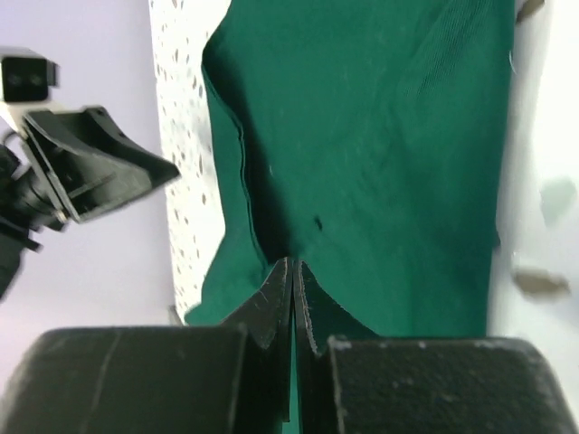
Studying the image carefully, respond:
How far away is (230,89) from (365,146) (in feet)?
0.558

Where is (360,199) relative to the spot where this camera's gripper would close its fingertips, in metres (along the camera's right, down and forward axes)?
(0.038, -0.031, 0.058)

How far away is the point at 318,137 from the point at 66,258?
0.629 m

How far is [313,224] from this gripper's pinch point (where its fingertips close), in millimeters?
107

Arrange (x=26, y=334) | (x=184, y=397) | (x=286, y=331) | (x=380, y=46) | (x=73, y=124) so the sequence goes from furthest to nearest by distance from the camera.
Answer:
(x=26, y=334) → (x=73, y=124) → (x=380, y=46) → (x=286, y=331) → (x=184, y=397)

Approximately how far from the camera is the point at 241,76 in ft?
0.993

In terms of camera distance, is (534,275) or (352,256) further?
(352,256)

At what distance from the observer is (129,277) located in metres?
0.748

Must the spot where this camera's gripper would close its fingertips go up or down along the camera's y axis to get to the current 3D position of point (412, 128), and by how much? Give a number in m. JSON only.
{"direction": "up", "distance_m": 0.063}

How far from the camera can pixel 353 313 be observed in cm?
23.1

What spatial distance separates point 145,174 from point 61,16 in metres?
0.405

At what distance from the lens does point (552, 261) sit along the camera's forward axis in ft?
0.418

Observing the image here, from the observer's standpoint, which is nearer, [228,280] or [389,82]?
[389,82]

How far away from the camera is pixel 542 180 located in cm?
12.6

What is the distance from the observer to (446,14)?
0.466 ft

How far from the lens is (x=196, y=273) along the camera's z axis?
0.572m

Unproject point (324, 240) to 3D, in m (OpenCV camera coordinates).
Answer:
(0.019, 0.012, 0.245)

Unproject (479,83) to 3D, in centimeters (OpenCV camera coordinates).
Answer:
(7.1, -5.4, 13.7)

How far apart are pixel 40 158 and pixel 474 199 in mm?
335

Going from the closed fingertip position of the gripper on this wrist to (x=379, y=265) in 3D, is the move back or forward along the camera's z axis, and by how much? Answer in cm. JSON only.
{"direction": "forward", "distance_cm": 5.2}

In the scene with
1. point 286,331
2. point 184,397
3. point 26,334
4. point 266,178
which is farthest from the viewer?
point 26,334

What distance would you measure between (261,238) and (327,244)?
0.251ft

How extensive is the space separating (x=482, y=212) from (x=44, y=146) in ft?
1.095

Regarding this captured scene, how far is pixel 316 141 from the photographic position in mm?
234

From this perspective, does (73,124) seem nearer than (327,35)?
No

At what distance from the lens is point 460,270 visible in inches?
6.15

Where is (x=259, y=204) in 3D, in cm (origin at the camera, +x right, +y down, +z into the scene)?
(-3.2, -1.5, 30.6)
